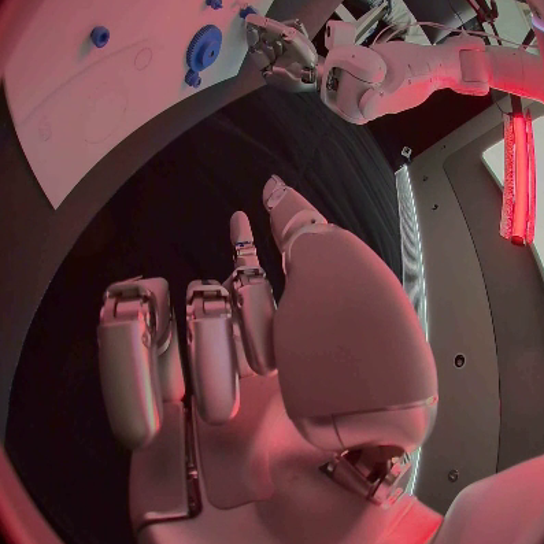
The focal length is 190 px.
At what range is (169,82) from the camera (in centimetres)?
18.3

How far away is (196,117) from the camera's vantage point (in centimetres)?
34.4

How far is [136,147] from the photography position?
23.2 centimetres

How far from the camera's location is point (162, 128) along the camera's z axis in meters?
0.268

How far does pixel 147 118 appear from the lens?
7.67 inches

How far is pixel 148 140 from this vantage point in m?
0.253

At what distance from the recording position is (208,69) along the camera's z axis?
233mm

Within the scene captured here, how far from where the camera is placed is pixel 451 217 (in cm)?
146.6

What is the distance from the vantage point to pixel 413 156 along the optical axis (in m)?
2.547
